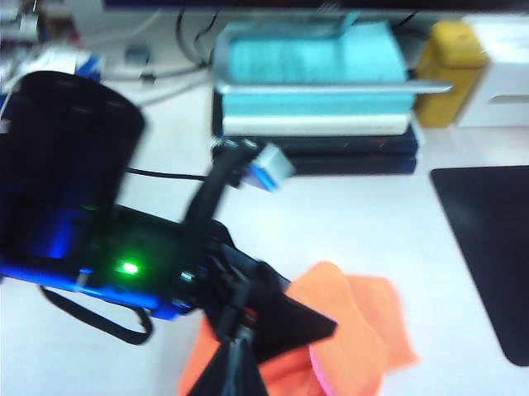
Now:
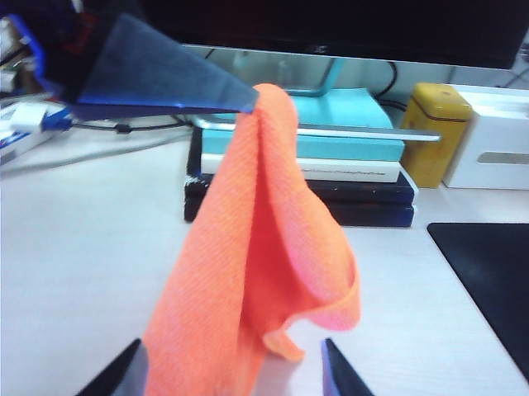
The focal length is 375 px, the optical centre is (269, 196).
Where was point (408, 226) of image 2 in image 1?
[412, 173]
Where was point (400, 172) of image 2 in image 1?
[408, 124]
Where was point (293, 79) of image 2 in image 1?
[310, 18]
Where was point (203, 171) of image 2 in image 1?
[226, 133]
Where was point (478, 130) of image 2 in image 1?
[490, 76]
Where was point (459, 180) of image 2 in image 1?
[469, 120]
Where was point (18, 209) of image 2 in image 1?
hidden
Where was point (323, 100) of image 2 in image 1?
[340, 43]
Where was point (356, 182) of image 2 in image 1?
[366, 136]
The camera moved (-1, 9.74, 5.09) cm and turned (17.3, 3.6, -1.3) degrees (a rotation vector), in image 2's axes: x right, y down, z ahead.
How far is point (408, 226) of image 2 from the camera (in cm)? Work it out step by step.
Same point in image 1: (412, 173)
Lens distortion: small
Without the rotation = (412, 173) rotated by (-17.3, -3.6, 1.3) degrees = (388, 290)
Parallax in y = 290 − 226 = 64 px
Pixels from centre = 290 − 196 = 94 px
Depth = (focal length × move down − pixels from centre × move ahead) / parallax = (375 × 9.74 − 94 × 5.09) / 64 = (3652.5 − 478.46) / 64 = 3174.04 / 64 = 49.6 cm
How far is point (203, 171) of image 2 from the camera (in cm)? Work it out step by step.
Same point in image 1: (226, 133)
Lens distortion: small
Without the rotation = (226, 133) rotated by (-17.3, -3.6, 1.3) degrees = (202, 246)
Parallax in y = 246 − 171 = 75 px
Pixels from centre = 246 − 196 = 50 px
Depth = (focal length × move down − pixels from centre × move ahead) / parallax = (375 × 9.74 − 50 × 5.09) / 75 = (3652.5 − 254.5) / 75 = 3398 / 75 = 45.3 cm
